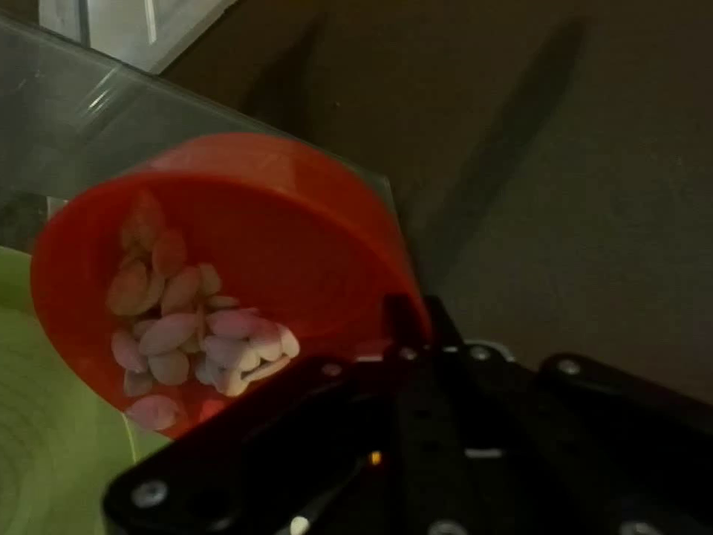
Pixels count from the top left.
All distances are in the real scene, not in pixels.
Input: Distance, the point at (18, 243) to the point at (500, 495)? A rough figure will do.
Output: 24 centimeters
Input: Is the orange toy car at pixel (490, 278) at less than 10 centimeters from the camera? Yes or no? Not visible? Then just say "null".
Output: null
